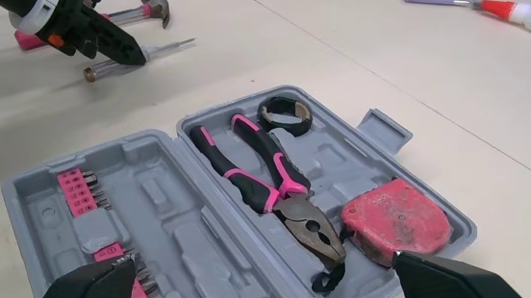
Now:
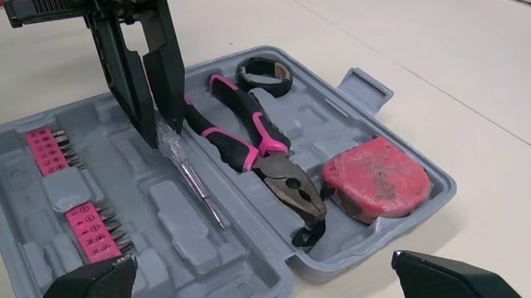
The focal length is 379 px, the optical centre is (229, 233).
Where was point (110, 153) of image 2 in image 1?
[136, 193]
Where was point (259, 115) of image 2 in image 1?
[279, 156]
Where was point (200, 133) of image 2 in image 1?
[223, 174]
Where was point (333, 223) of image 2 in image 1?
[352, 266]
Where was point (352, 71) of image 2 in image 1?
[371, 112]
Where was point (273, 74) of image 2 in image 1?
[294, 113]
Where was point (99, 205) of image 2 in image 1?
[125, 246]
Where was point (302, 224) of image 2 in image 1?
[322, 268]
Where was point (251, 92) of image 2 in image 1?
[272, 132]
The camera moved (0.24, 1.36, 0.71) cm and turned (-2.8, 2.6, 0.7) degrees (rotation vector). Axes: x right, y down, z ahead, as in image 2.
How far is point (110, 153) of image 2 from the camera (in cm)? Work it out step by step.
Match in image 1: (136, 193)
Lens distortion: small
Without the rotation = (136, 193) rotated by (2.8, -2.6, -0.7) degrees = (116, 175)
Shift in y = 175 - 153 = 22 px
Pixels from centre = 175 - 233 = -58 px
Depth = (focal length * move down - pixels from centre * move ahead) / shift = (379 * 1.36 - (-58) * 0.71) / 22 = (515.44 - (-41.18)) / 22 = 556.62 / 22 = 25.3 cm
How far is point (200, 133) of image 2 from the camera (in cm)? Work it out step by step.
Match in image 1: (223, 174)
Lens distortion: small
Without the rotation = (223, 174) rotated by (2.8, -2.6, -0.7) degrees = (205, 155)
Shift in y = 155 - 133 = 22 px
Pixels from centre = 155 - 233 = -78 px
Depth = (focal length * move down - pixels from centre * move ahead) / shift = (379 * 1.36 - (-78) * 0.71) / 22 = (515.44 - (-55.38)) / 22 = 570.82 / 22 = 25.9 cm
